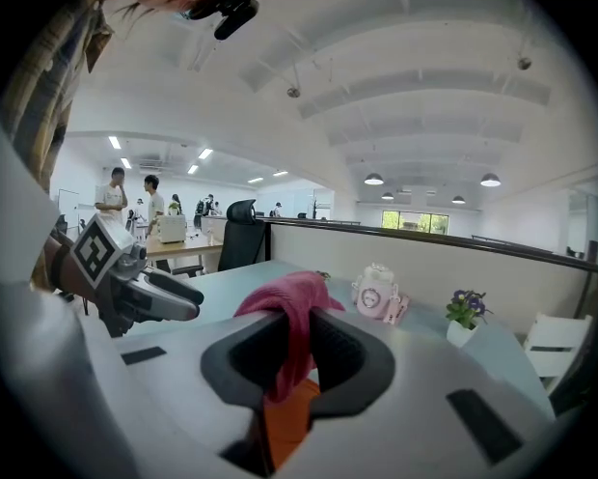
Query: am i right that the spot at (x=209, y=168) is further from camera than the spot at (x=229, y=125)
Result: yes
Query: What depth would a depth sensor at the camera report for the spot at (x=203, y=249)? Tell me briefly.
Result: Seen from the camera, the spot at (x=203, y=249) lies at a depth of 116 centimeters.
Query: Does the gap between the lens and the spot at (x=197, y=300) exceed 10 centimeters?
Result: yes
